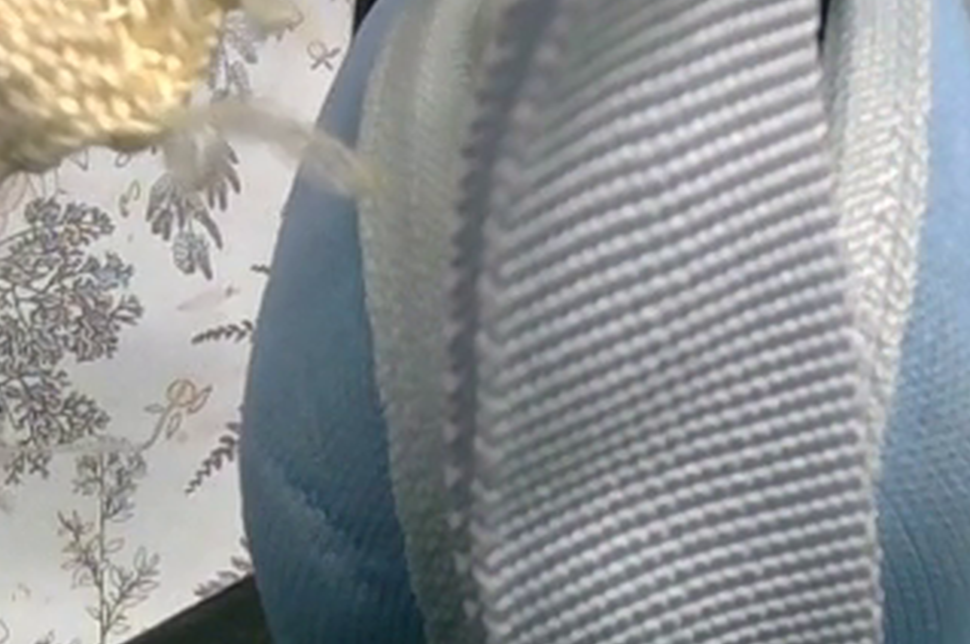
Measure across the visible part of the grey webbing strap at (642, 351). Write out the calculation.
True size ≈ 2.1 cm
Endpoints: (450, 342), (866, 362)
Size in pixels = √((866 - 450)² + (362 - 342)²) = 416 px
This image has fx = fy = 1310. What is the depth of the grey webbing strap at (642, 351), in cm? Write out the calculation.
Depth = focal length · true size / size in pixels = 1310 · 2.1 / 416 = 6.6 cm
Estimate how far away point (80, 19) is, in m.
0.062
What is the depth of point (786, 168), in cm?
6.6
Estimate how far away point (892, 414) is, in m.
0.071
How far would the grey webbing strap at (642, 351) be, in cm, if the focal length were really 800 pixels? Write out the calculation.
Depth = focal length · true size / size in pixels = 800 · 2.1 / 416 = 4.0 cm
